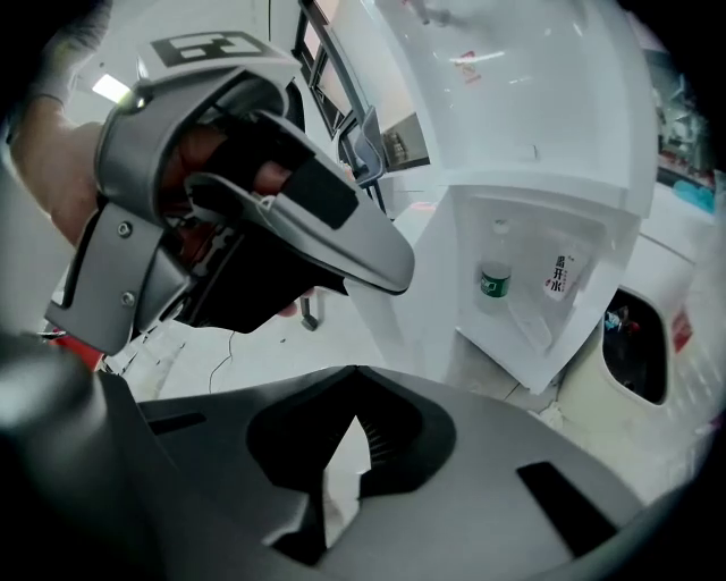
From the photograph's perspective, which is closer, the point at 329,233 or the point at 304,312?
the point at 329,233

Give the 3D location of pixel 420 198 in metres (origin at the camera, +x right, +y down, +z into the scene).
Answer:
(0.325, -0.456, 0.825)

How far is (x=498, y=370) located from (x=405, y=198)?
0.947m

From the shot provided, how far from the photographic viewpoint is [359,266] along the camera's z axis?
0.086m

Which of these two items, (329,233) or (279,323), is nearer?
(329,233)

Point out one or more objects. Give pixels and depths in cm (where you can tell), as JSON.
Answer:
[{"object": "green-capped bottle", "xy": [495, 278], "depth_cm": 30.9}, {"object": "open cabinet", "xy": [533, 329]}]

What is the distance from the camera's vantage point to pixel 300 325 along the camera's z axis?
2.465 feet

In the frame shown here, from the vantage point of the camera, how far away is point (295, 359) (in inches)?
23.75

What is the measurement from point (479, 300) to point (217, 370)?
114.2cm

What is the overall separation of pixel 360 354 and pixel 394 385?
0.510 metres

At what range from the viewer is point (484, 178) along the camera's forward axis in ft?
0.580

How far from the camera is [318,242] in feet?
0.233

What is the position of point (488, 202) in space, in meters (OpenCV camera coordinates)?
(0.243, -0.153, 0.259)

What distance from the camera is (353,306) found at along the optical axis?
73.0 centimetres

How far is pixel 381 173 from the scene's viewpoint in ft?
2.793

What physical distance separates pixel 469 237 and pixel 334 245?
0.355m

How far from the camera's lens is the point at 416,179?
2.529 feet

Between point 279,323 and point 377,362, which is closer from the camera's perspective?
point 377,362
